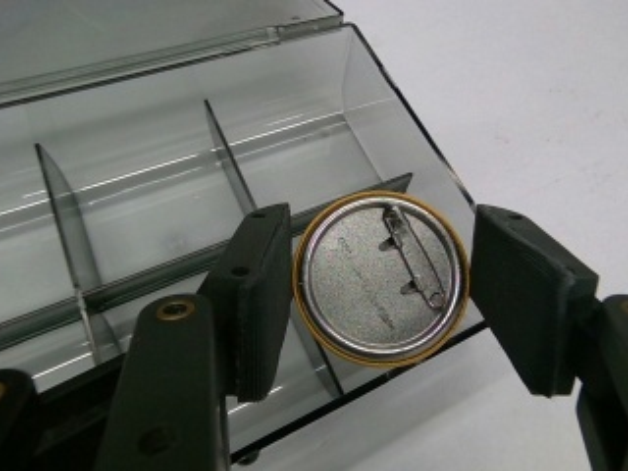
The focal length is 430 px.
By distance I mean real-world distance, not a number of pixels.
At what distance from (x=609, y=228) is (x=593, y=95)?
0.084 metres

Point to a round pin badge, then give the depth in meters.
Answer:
(381, 281), 0.097 meters

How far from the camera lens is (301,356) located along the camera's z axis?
0.153 m

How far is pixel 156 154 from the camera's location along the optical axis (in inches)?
7.19

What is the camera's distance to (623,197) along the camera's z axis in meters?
0.195

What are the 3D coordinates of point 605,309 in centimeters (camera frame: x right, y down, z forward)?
(4.8, 1.2, 6.6)

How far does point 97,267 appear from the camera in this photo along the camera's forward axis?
16.2cm

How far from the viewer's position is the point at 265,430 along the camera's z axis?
5.64 inches

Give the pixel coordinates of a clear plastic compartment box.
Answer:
(134, 197)

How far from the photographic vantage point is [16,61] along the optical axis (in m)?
0.192

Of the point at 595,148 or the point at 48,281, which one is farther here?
the point at 595,148

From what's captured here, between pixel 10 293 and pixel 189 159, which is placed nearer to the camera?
pixel 10 293

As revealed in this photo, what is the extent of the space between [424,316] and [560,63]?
0.695 feet

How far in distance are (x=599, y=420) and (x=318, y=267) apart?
0.200ft

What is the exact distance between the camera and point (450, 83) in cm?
21.5

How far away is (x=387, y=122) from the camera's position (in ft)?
0.533

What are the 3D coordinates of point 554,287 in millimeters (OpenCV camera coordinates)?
(42, 9, 71)

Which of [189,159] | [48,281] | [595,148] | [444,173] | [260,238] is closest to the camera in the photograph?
[260,238]
